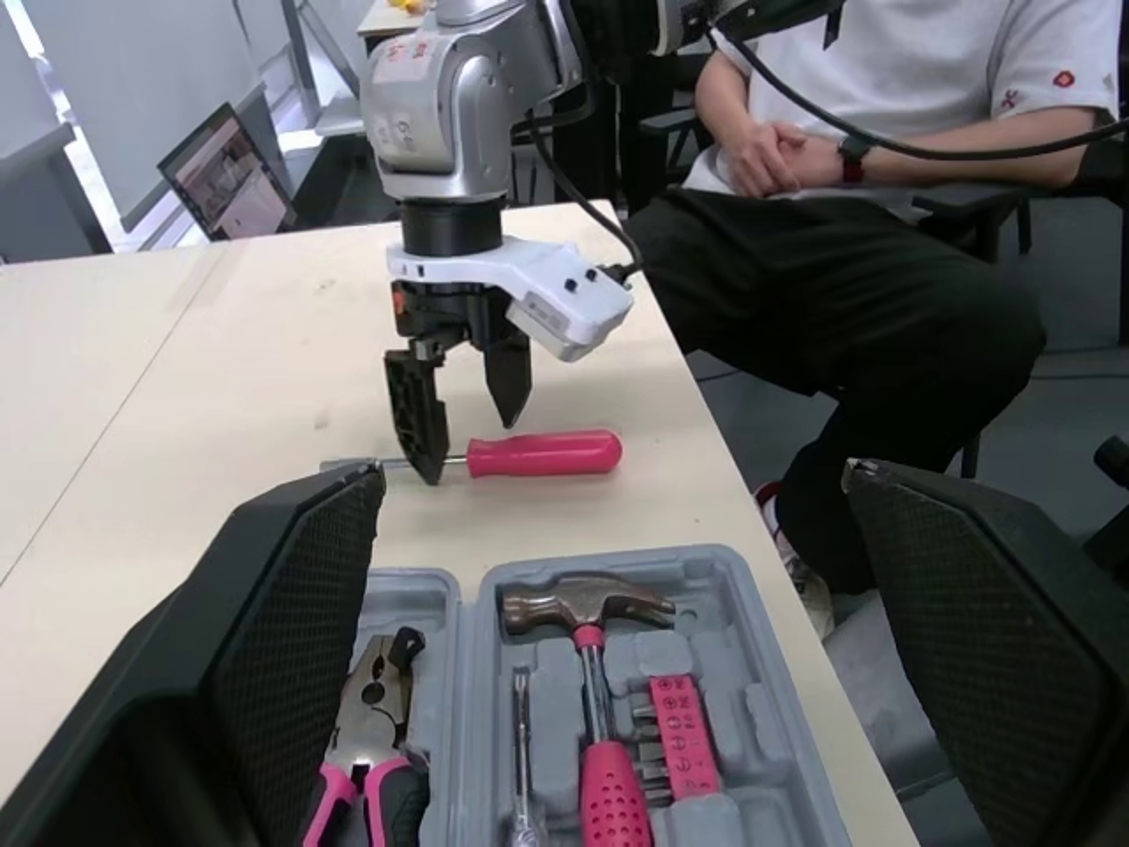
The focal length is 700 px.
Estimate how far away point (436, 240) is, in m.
0.326
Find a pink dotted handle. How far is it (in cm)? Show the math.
Location: (613, 807)
Edges: (581, 795), (642, 793)
Span in pixels = sqrt((642 - 581)^2 + (795 - 793)^2) = 61 px
True span ≈ 2.1 cm
Distance = focal length * true span / span in pixels = 700 * 2.1 / 61 = 24.1 cm
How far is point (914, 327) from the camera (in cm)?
82.0
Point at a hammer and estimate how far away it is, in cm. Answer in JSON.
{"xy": [577, 600], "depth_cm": 30.6}
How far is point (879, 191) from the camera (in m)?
0.949
